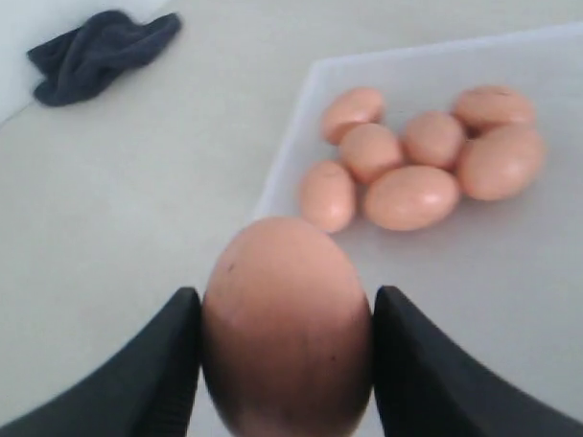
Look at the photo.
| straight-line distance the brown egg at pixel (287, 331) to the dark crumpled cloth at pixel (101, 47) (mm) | 586 |
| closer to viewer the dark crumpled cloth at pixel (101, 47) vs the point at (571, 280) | point at (571, 280) |
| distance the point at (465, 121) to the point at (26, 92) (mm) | 557 |
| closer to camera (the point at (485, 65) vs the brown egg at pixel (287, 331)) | brown egg at pixel (287, 331) |
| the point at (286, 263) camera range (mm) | 113 |
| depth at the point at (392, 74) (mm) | 436 |
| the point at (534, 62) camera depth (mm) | 394 |
